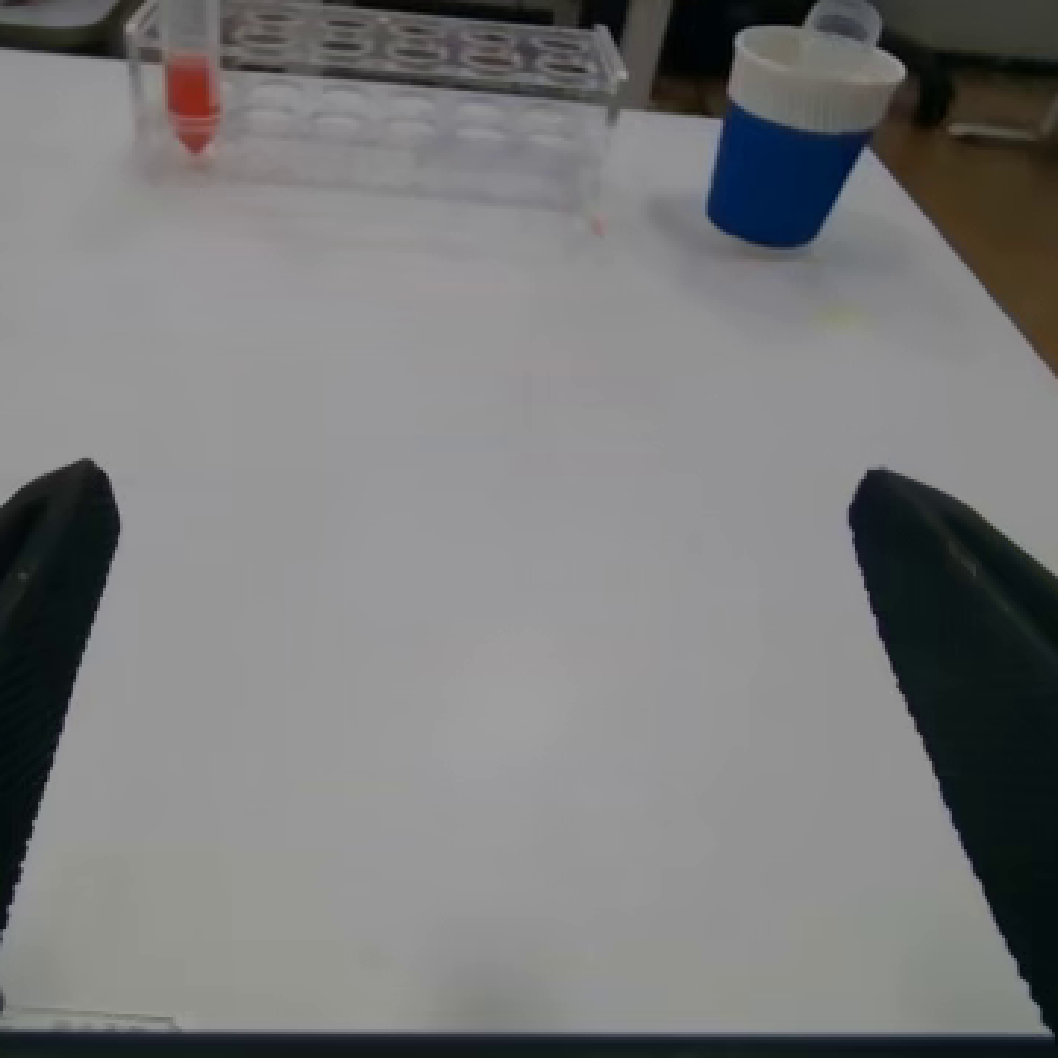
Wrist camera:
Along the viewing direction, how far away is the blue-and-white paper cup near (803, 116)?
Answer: about 43.2cm
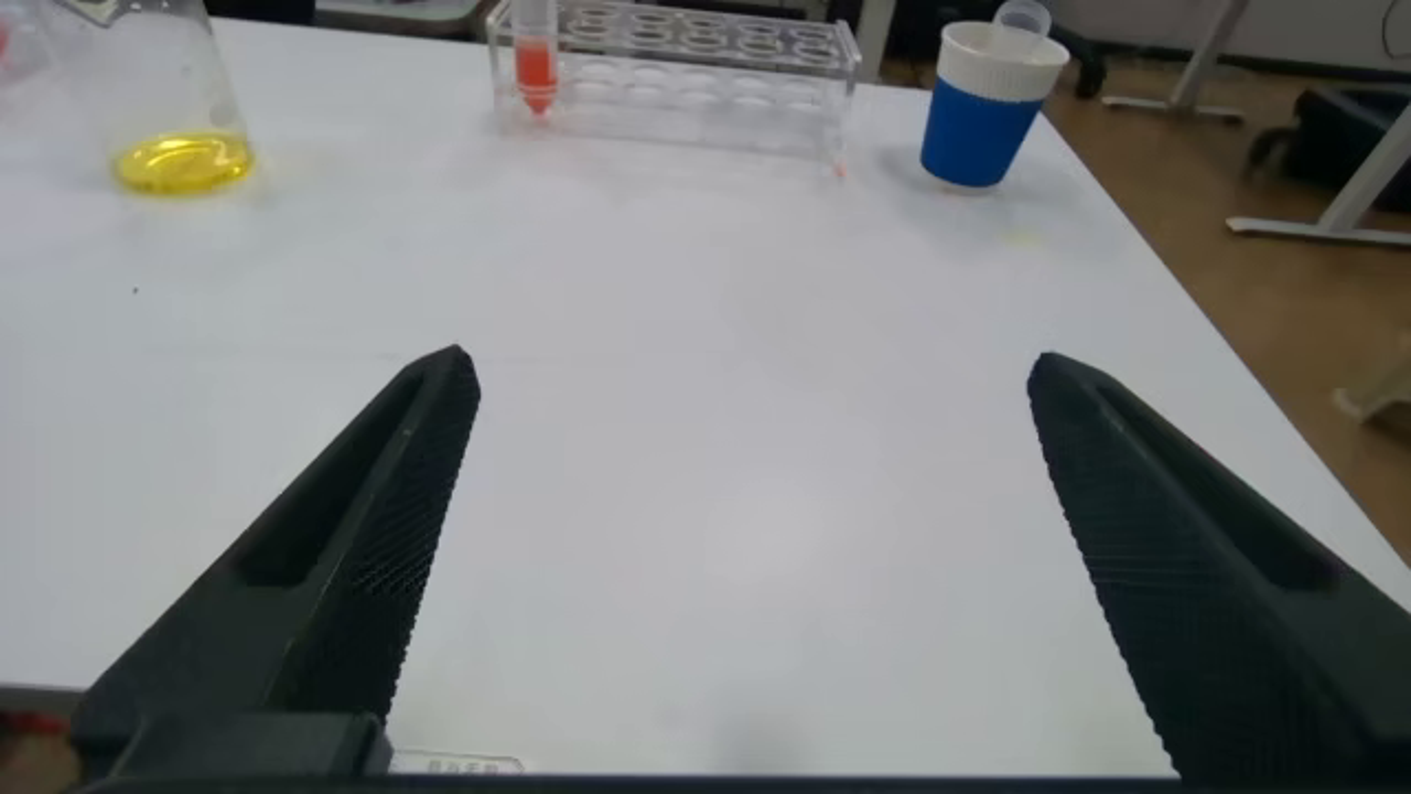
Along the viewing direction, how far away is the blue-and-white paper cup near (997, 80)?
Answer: about 42.8cm
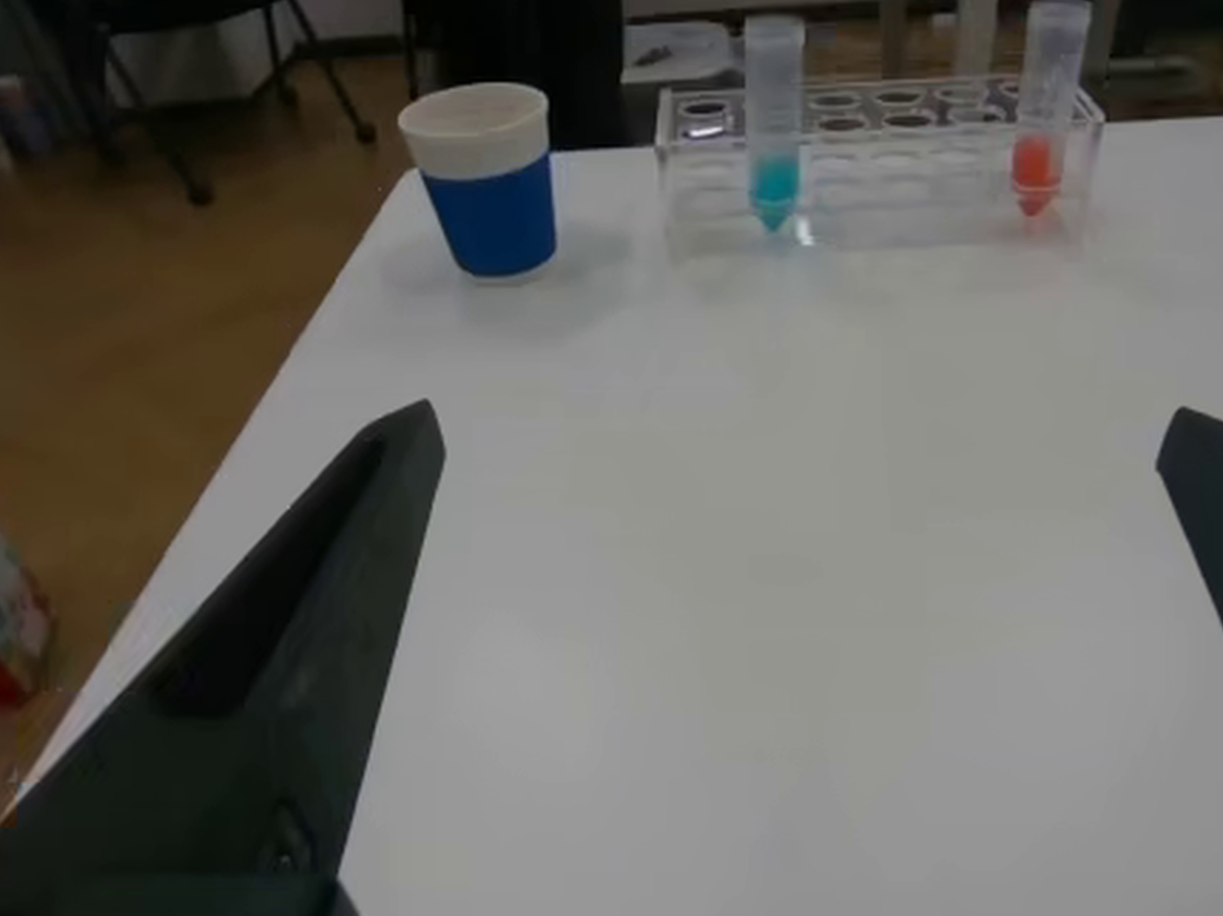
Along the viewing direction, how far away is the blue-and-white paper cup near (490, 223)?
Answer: about 49.2cm
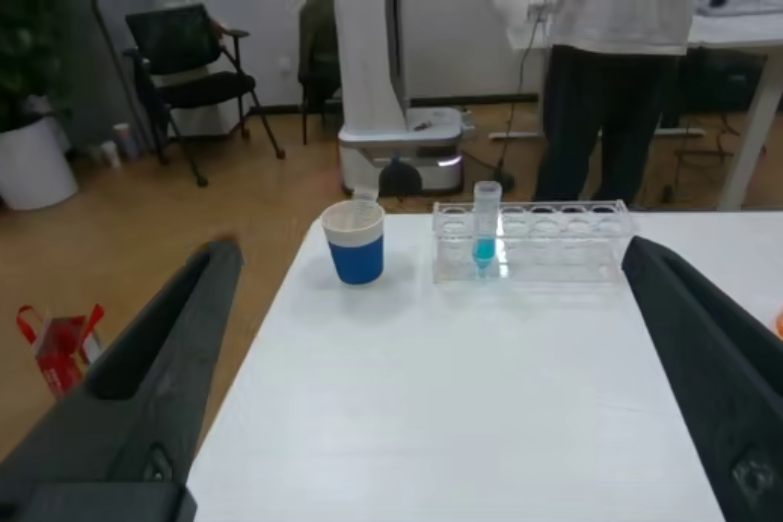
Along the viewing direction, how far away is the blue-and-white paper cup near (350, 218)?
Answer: about 61.2cm
